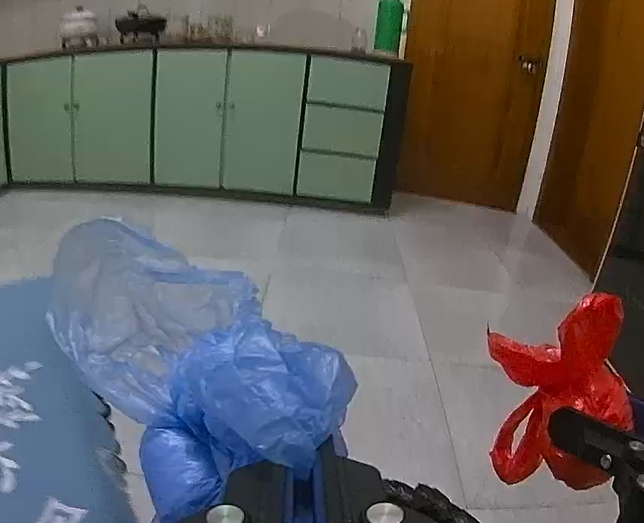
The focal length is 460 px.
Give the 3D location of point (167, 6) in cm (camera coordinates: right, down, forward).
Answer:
(-86.0, -149.6, 224.9)

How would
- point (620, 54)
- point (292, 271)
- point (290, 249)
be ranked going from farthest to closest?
1. point (620, 54)
2. point (290, 249)
3. point (292, 271)

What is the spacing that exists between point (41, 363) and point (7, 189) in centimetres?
249.7

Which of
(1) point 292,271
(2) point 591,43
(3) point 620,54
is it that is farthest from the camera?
(2) point 591,43

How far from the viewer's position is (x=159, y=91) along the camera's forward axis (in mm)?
1990

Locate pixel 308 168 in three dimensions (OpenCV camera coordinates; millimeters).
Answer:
(-62, -440, 2151)

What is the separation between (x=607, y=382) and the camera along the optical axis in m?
0.175

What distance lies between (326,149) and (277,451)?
2089 mm

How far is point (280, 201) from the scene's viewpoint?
2222 millimetres

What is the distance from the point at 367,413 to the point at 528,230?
6.178 ft

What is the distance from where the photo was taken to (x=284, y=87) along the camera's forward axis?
6.517 feet

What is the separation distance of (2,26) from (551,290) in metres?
3.509

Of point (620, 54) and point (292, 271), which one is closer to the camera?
point (292, 271)

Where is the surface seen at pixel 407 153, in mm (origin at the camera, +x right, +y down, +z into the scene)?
(502, -636, 2623)

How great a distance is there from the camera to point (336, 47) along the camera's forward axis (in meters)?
2.383

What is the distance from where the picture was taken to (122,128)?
2.062 metres

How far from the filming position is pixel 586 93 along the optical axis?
2274 mm

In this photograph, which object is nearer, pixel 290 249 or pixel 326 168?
pixel 290 249

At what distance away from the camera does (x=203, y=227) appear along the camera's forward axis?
1.869m

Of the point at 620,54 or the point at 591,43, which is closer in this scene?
the point at 620,54

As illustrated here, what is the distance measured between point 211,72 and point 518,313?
5.436ft

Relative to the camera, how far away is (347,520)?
75mm

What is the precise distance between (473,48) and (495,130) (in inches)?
20.29
